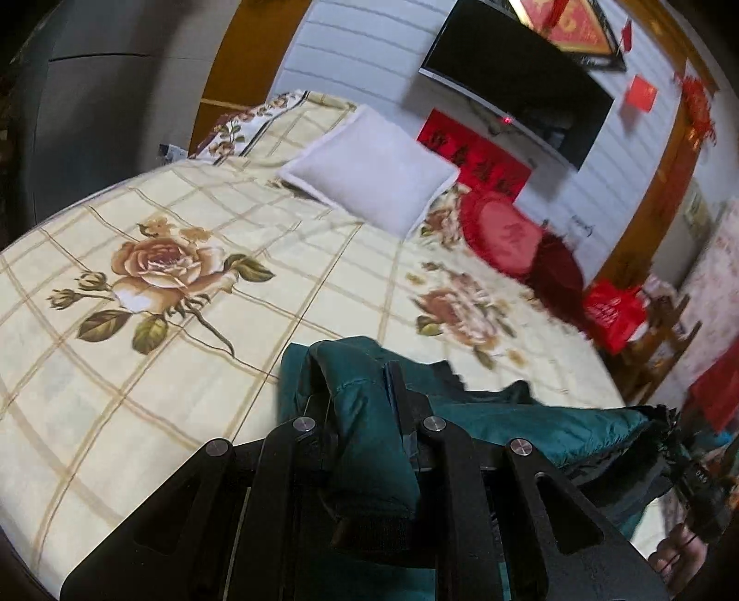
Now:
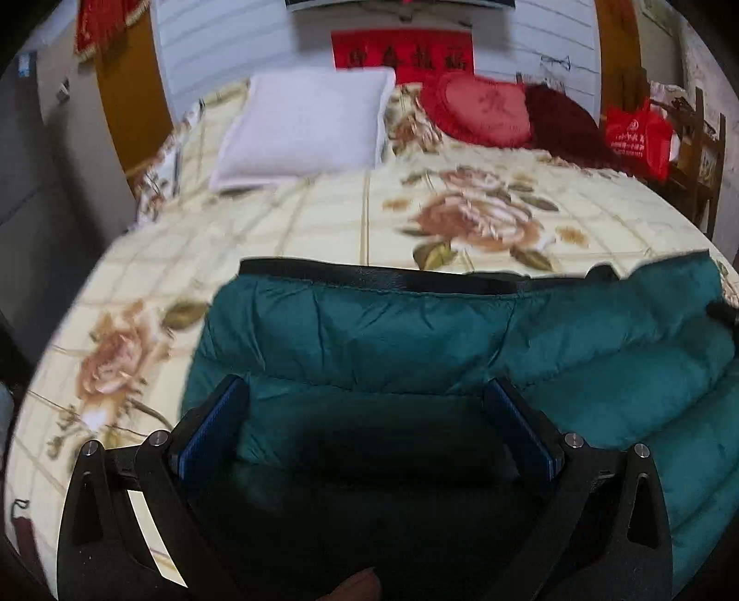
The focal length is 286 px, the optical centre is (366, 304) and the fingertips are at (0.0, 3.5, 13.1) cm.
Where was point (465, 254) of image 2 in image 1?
[446, 335]
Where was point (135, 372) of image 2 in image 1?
[190, 284]
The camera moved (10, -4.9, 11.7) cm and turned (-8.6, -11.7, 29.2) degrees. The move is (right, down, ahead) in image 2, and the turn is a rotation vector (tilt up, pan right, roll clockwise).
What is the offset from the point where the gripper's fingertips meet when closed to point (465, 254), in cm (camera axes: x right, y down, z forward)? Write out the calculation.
Same point in image 1: (446, 335)
Lens distortion: small
With the camera's turn undone = (446, 335) rotated by (8.6, 11.7, -29.2) degrees = (506, 232)
Disparity in x = 506 − 465 = 41 px
Pixels from centre = 506 − 366 = 140 px
Depth = (focal length × move right − pixels from centre × move ahead) ÷ disparity = (286 × 10 − 140 × 11.7) ÷ 41 = (2860 − 1638) ÷ 41 = 1222 ÷ 41 = 29.8 cm
Right of the camera ≈ 10.9 cm
Down from the camera ≈ -5.5 cm
From the fingertips = (right, down, depth) − fingertips = (10.9, -5.5, 29.8) − (0.0, 3.5, 13.1) = (10.9, -9.0, 16.7) cm
If I closed now, would that point be between the fingertips? no
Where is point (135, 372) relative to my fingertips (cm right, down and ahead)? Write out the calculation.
Same point in image 1: (190, 284)
Lens distortion: too large to triangulate
Depth by eye ≈ 22.1 cm
Right of the camera ≈ -24.4 cm
Down from the camera ≈ 7.2 cm
From the fingertips = (right, down, depth) − fingertips = (-24.4, 7.2, 22.1) − (0.0, 3.5, 13.1) = (-24.4, 3.7, 9.0) cm
If I closed now, would that point be between the fingertips? no
